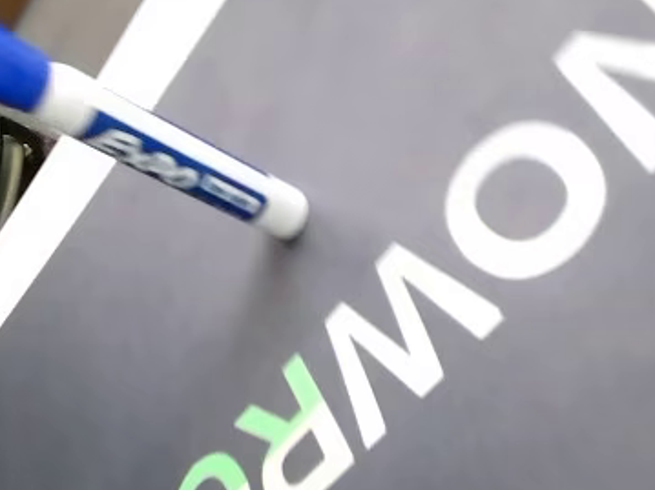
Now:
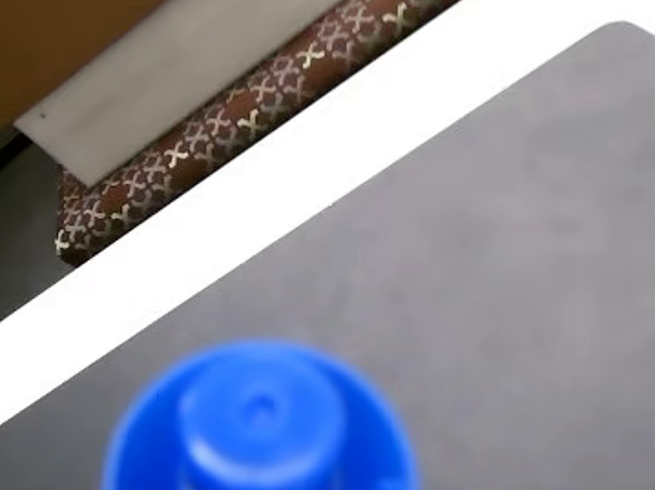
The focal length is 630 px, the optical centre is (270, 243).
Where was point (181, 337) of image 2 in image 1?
[112, 201]
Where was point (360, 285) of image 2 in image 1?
[235, 86]
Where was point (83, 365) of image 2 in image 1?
[47, 260]
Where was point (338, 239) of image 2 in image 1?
[214, 57]
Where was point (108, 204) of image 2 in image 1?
hidden
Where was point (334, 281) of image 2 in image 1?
[216, 94]
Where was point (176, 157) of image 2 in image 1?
hidden
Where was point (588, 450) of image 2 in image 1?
[416, 127]
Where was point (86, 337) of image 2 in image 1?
[46, 238]
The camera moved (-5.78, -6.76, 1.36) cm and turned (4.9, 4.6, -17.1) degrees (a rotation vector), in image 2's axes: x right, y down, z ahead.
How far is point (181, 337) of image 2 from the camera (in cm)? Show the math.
Same point in image 1: (112, 201)
Lens distortion: small
Without the rotation = (112, 201) rotated by (-4.9, -4.6, 17.1) degrees = (71, 201)
Parallax in y = 201 − 337 = -136 px
Pixels from centre = 201 − 243 = -42 px
Depth = (focal length × move down − pixels from centre × move ahead) ÷ parallax = (630 × (-6.76) − (-42) × 1.36) ÷ (-136) = (-4258.8 − (-57.12)) ÷ (-136) = -4201.68 ÷ (-136) = 30.9 cm
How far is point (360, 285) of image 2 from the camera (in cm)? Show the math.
Same point in image 1: (235, 86)
Lens distortion: small
Without the rotation = (235, 86) rotated by (-4.9, -4.6, 17.1) degrees = (225, 130)
Parallax in y = 130 − 285 = -155 px
Pixels from centre = 130 − 243 = -113 px
Depth = (focal length × move down − pixels from centre × move ahead) ÷ parallax = (630 × (-6.76) − (-113) × 1.36) ÷ (-155) = (-4258.8 − (-153.68)) ÷ (-155) = -4105.12 ÷ (-155) = 26.5 cm
